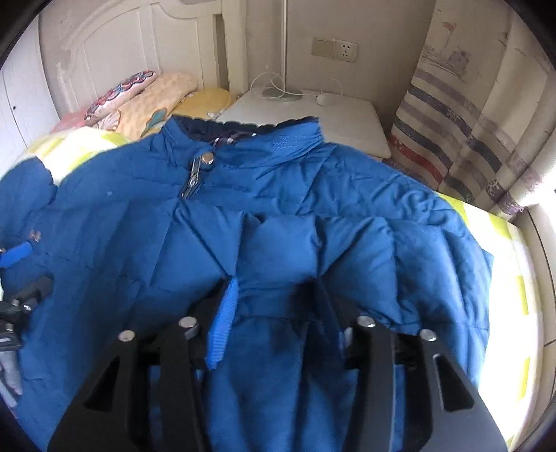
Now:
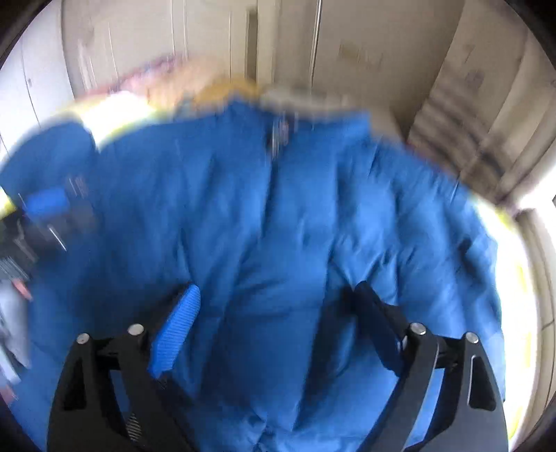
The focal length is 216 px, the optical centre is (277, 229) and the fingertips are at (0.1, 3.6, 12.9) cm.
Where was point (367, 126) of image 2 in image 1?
[315, 134]
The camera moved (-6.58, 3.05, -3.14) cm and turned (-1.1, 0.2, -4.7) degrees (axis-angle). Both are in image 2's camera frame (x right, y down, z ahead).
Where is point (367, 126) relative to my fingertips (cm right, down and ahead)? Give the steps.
Same point in image 1: (315, 134)
Lens distortion: too large to triangulate
Depth ≈ 22.3 cm
Right of the camera ≈ 10.9 cm
Down from the camera ≈ -12.4 cm
Offset = (right, down, depth) − fingertips = (10.9, -12.4, 22.3) − (0.1, 3.6, 12.9) = (10.8, -16.0, 9.4) cm
Between the fingers? no
